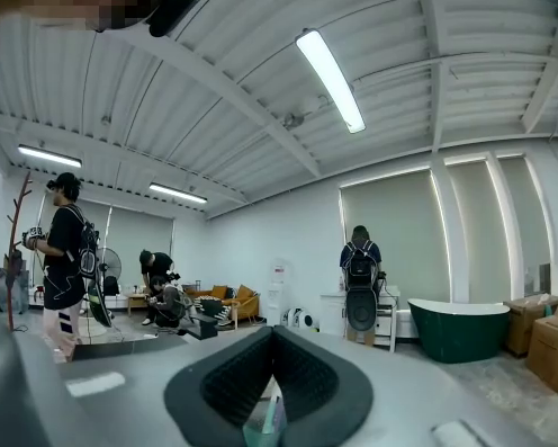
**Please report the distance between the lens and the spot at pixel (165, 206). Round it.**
418cm

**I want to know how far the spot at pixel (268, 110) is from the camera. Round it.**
185cm

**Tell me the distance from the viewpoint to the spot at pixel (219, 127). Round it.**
205cm

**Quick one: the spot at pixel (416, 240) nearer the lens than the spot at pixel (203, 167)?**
yes

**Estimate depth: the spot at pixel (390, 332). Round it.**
156cm

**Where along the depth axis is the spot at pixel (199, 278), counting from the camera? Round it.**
462cm

